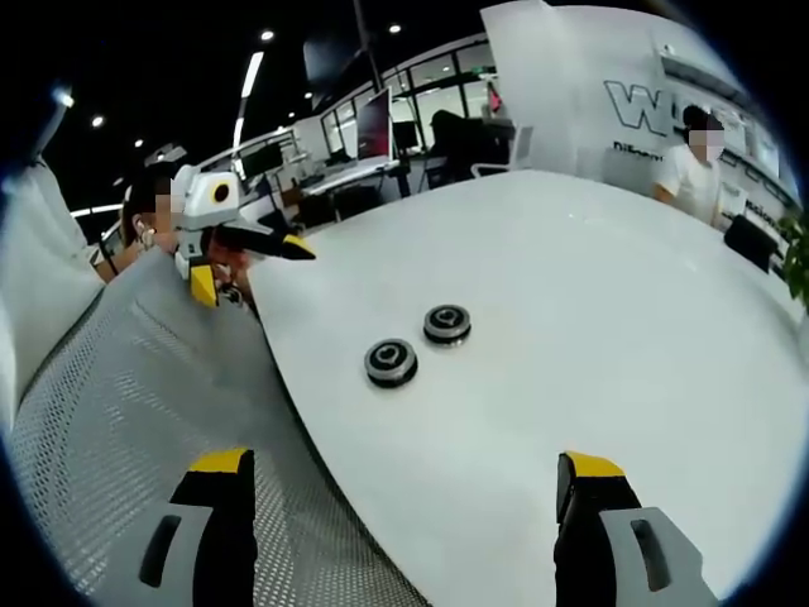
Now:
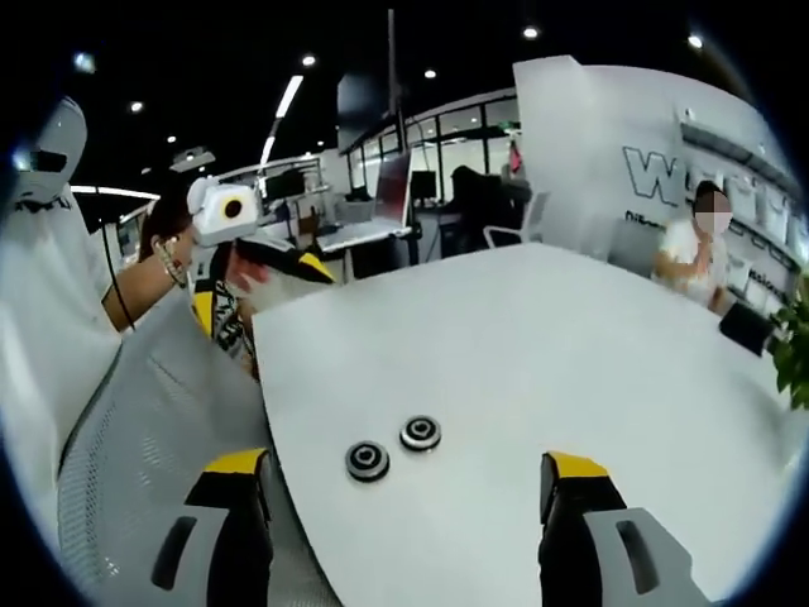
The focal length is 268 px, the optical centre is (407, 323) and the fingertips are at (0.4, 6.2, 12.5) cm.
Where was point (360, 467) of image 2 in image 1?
[382, 367]
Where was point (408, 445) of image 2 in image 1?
[435, 337]
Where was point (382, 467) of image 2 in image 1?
[408, 364]
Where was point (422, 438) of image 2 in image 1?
[450, 326]
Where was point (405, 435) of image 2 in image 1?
[429, 326]
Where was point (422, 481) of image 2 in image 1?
[453, 382]
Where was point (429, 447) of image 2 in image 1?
[458, 336]
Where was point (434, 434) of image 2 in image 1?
[462, 322]
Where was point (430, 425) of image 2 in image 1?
[457, 313]
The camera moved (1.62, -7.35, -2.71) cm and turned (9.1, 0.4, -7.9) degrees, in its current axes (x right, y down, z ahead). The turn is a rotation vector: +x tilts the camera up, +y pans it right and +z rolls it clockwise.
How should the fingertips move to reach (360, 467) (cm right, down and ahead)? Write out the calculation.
Same point in image 1: (382, 367)
Lens distortion: too large to triangulate
Estimated depth ≈ 22.6 cm
Right of the camera ≈ -4.4 cm
Down from the camera ≈ 13.7 cm
From the fingertips = (right, down, depth) - fingertips = (-4.4, 13.7, 22.6) - (0.4, 6.2, 12.5) = (-4.8, 7.5, 10.1) cm
Would closing now pinch that exact spot? no
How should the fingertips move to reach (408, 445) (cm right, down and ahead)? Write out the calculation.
Same point in image 1: (435, 337)
Lens distortion: too large to triangulate
Estimated depth ≈ 25.4 cm
Right of the camera ≈ 0.1 cm
Down from the camera ≈ 12.5 cm
From the fingertips = (right, down, depth) - fingertips = (0.1, 12.5, 25.4) - (0.4, 6.2, 12.5) = (-0.3, 6.3, 12.9) cm
Would closing now pinch that exact spot? no
